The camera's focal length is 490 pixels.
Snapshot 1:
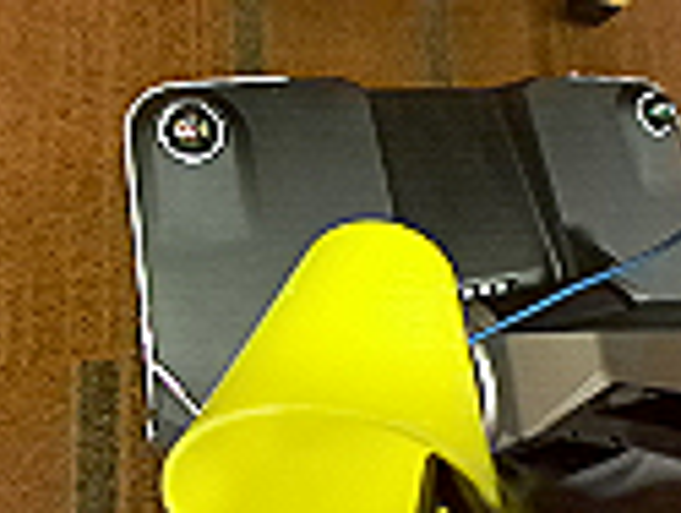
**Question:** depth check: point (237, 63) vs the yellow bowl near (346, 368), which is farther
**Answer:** Point (237, 63)

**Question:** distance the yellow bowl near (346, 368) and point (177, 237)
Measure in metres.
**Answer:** Approx. 0.394 metres

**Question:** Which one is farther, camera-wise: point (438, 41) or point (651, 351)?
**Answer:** Point (438, 41)

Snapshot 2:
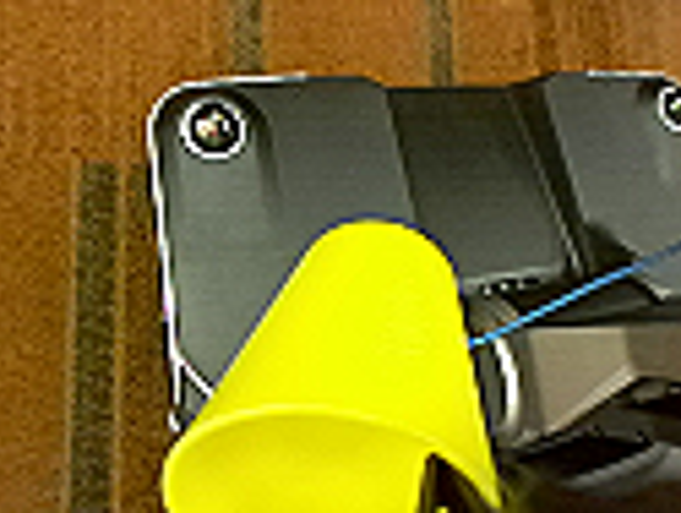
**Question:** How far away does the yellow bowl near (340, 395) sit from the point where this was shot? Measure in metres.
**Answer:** Approx. 0.110 metres

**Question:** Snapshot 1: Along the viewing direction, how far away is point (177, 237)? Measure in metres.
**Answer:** Approx. 0.473 metres

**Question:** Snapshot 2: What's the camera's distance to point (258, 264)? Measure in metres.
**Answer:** Approx. 0.479 metres

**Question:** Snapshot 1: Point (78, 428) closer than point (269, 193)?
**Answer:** No

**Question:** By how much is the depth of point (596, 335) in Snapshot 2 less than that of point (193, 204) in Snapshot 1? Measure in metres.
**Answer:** 0.190 metres

